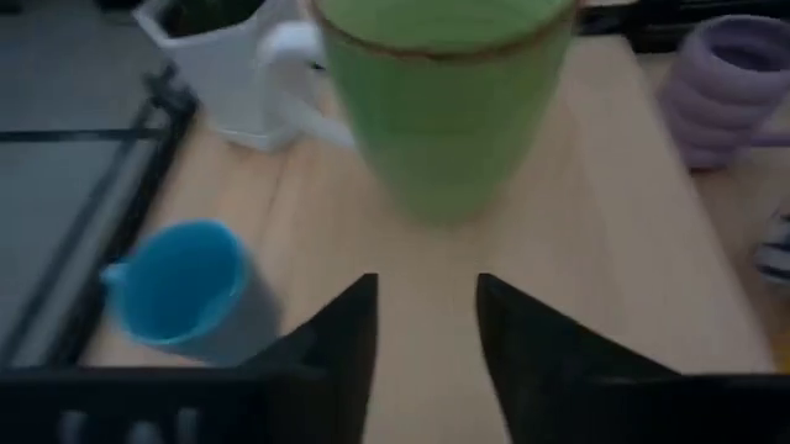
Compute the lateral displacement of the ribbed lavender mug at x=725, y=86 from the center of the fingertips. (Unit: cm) The off-center distance of the ribbed lavender mug at x=725, y=86 from the gripper centerline is 23.9 cm right.
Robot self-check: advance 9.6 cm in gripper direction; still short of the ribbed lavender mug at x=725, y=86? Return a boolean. True
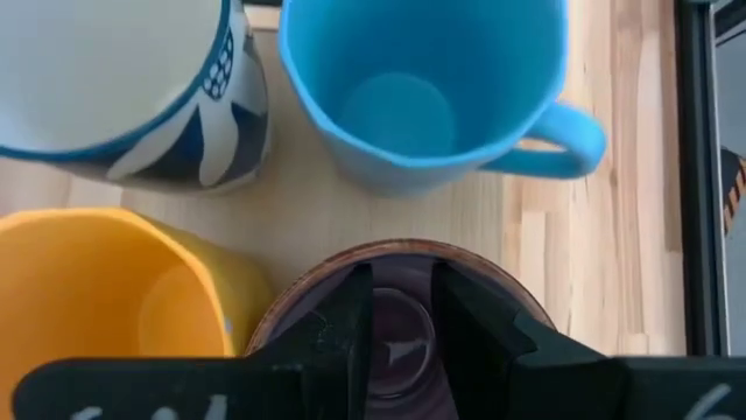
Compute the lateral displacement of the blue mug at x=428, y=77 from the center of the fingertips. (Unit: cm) The off-center distance of the blue mug at x=428, y=77 from the gripper centerline is 2.2 cm right.
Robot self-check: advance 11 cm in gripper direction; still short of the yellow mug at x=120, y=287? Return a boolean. False
